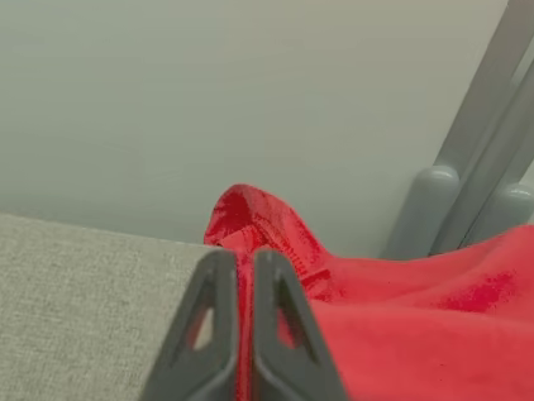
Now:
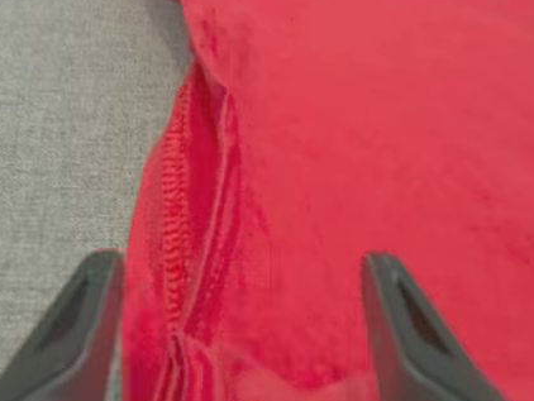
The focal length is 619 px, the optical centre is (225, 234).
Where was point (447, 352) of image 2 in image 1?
on the gripper
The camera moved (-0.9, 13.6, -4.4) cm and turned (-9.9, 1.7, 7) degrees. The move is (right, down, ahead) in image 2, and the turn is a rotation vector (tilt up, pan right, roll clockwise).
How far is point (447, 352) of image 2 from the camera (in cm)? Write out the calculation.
Same point in image 1: it moves with the camera, so can't triangulate
Depth by eye ≈ 8.4 cm
